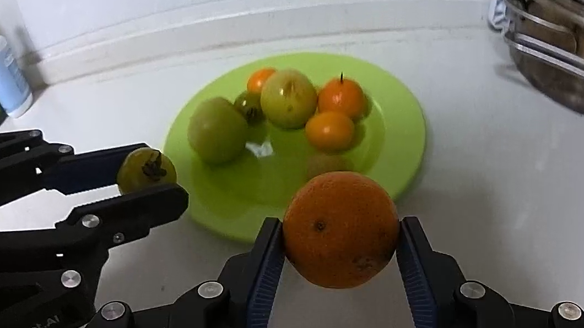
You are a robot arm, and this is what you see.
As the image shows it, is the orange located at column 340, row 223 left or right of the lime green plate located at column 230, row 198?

Right

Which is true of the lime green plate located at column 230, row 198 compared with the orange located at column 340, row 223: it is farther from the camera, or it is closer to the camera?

Farther

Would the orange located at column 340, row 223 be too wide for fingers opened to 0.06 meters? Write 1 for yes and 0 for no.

0

